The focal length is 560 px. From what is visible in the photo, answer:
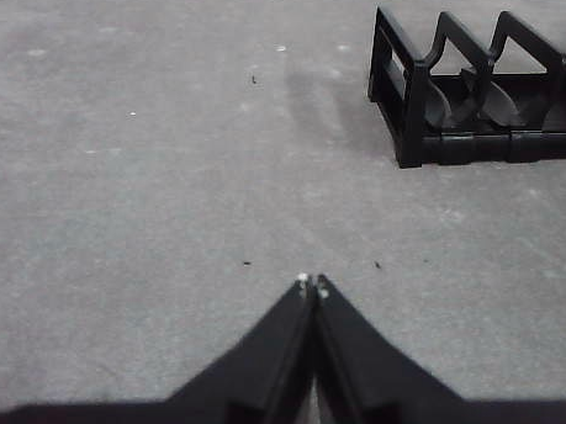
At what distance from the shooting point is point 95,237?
0.329 metres

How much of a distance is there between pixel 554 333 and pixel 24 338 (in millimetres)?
254

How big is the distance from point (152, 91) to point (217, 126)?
0.084m

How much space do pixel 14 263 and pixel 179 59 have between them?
0.942 ft

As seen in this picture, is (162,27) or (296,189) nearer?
(296,189)

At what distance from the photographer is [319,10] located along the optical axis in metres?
0.664

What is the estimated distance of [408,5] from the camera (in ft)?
2.282

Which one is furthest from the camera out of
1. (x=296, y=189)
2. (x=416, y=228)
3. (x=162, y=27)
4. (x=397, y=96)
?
(x=162, y=27)

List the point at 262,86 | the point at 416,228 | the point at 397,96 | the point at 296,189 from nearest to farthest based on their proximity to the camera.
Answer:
the point at 416,228, the point at 296,189, the point at 397,96, the point at 262,86

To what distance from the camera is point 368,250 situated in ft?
1.057

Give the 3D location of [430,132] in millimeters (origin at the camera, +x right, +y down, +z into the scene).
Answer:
(105, -57, 391)

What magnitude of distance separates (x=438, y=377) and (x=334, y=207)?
0.131 m

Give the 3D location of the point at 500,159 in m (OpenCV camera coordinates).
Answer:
(0.158, -0.038, 0.399)

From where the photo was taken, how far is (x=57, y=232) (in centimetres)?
33.3

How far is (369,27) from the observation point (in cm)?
61.9

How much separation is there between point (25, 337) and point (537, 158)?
0.344 m

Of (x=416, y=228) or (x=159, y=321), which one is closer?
(x=159, y=321)

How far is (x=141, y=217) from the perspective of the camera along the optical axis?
0.344m

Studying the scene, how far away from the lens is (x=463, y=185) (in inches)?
14.74

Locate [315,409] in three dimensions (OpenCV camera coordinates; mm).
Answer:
(14, 84, 244)

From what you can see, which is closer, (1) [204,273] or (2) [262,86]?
(1) [204,273]

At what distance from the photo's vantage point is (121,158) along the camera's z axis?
15.56 inches

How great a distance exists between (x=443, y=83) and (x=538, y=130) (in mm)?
101
